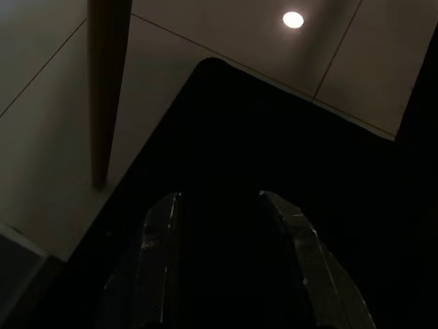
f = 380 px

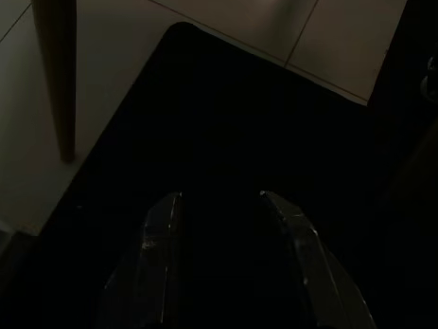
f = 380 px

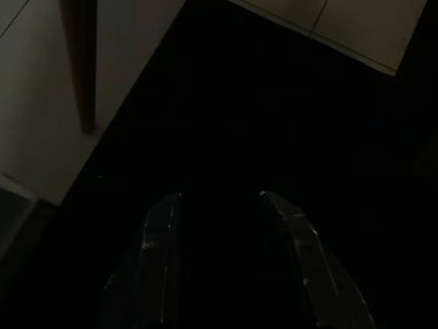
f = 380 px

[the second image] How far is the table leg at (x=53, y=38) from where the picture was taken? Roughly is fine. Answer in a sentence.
The table leg at (x=53, y=38) lies at roughly 0.42 meters from the camera.
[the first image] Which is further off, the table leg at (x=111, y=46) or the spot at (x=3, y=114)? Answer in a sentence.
Measured from the camera, the farther of the table leg at (x=111, y=46) and the spot at (x=3, y=114) is the spot at (x=3, y=114).
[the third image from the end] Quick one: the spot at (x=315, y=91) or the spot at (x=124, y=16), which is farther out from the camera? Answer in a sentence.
Between the spot at (x=124, y=16) and the spot at (x=315, y=91), the one lying at greater depth is the spot at (x=315, y=91).
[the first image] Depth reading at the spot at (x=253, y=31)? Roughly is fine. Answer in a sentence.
The image puts the spot at (x=253, y=31) at a depth of 0.94 meters.
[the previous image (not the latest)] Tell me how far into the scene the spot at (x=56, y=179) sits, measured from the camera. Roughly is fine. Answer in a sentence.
The camera sees the spot at (x=56, y=179) at a depth of 0.70 meters.
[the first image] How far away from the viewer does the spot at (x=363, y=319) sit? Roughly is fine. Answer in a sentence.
The camera's distance to the spot at (x=363, y=319) comes out to 0.07 meters.
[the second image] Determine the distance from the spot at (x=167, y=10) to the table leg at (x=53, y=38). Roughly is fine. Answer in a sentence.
Measured in 3D, the distance from the spot at (x=167, y=10) to the table leg at (x=53, y=38) is 0.50 meters.
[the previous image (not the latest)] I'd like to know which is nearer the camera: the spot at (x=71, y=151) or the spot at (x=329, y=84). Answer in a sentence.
The spot at (x=71, y=151) and the spot at (x=329, y=84) differ in depth, and the closer of them is the spot at (x=71, y=151).
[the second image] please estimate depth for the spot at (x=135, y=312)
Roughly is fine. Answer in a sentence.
From the lens, the spot at (x=135, y=312) is about 0.07 meters away.
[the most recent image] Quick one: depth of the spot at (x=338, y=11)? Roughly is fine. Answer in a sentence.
The camera's distance to the spot at (x=338, y=11) comes out to 0.84 meters.
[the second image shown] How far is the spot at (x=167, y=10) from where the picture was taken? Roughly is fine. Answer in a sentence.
The range from the camera to the spot at (x=167, y=10) is 0.86 meters.
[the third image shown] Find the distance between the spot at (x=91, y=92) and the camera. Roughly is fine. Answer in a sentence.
The camera is separated from the spot at (x=91, y=92) by 0.60 meters.
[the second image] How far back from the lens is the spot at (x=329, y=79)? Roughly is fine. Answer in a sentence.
The distance from the camera to the spot at (x=329, y=79) is 0.86 meters.
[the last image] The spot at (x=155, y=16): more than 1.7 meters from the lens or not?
Nope.
